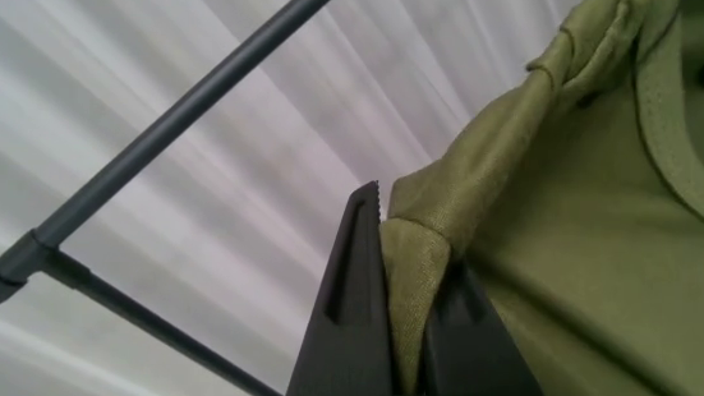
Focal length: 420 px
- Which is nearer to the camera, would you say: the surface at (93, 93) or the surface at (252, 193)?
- The surface at (93, 93)
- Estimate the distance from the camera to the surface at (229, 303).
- 116.5 cm
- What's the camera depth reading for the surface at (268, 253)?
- 116.6 cm
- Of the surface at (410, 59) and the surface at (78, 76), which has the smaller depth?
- The surface at (78, 76)
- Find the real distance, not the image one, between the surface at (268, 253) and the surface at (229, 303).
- 18.2 cm
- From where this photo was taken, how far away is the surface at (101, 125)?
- 85.3 cm
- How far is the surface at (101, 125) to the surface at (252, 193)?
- 37.2 cm
